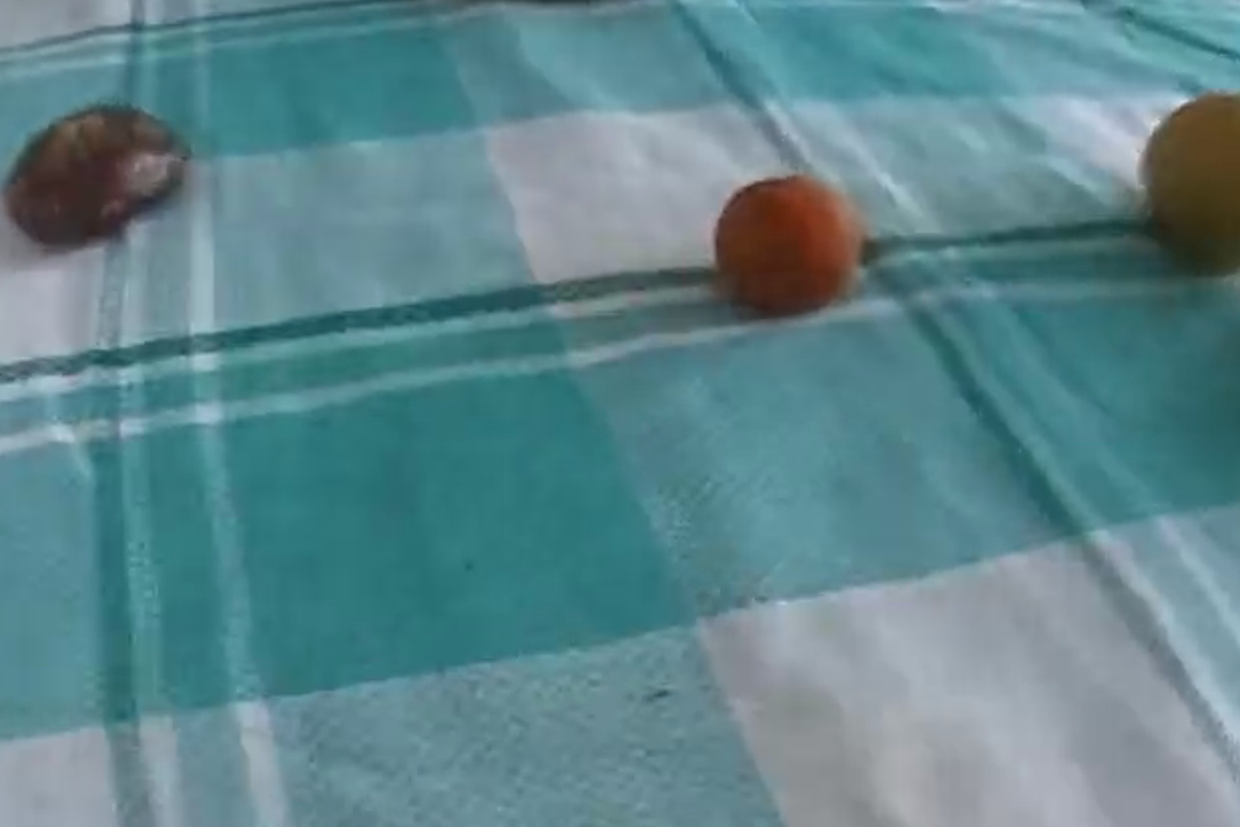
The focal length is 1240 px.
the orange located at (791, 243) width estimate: 1.3 inches
